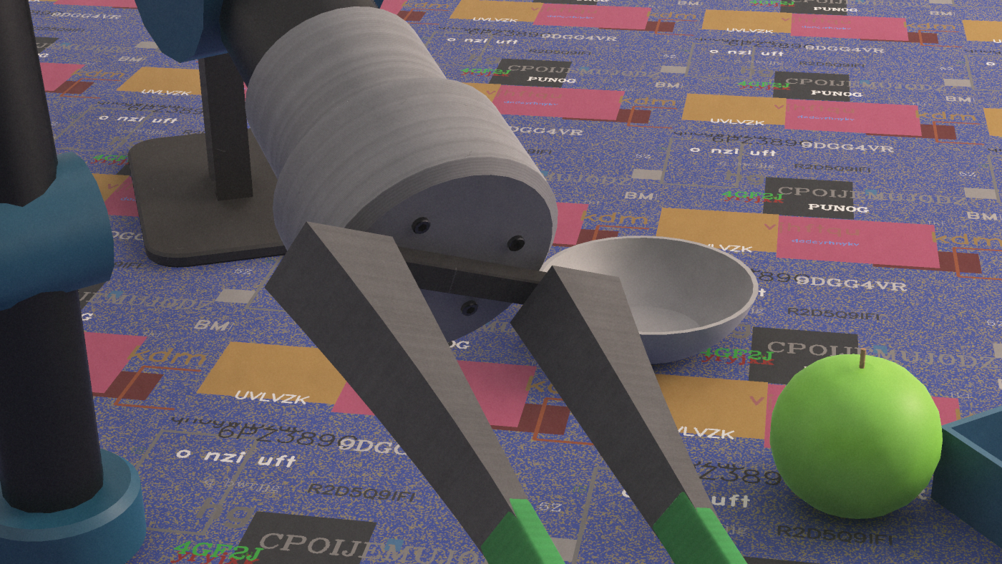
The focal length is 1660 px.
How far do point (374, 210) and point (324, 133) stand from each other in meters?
0.03

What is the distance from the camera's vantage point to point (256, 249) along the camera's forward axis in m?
1.10

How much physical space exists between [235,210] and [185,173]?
0.08 meters

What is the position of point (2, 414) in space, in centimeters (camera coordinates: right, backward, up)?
(-22.6, -75.5, -6.0)

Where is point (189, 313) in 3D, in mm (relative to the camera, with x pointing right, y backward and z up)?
(-193, -1031, -20)

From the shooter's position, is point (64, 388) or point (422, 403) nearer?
point (422, 403)

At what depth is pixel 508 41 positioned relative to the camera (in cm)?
151.0

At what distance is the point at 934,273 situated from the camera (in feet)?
3.52

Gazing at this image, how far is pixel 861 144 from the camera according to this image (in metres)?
1.27

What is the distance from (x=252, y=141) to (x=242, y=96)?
13.1cm

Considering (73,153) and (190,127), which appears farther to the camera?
(190,127)

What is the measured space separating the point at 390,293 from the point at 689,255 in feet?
2.09

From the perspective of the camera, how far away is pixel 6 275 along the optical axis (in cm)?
70.9

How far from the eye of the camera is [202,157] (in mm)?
1237

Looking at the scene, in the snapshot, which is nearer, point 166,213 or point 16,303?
point 16,303

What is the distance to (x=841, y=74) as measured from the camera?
1418mm

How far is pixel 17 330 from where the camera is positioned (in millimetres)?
732

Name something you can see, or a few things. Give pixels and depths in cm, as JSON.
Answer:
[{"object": "bowl", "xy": [670, 289], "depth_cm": 102.7}]
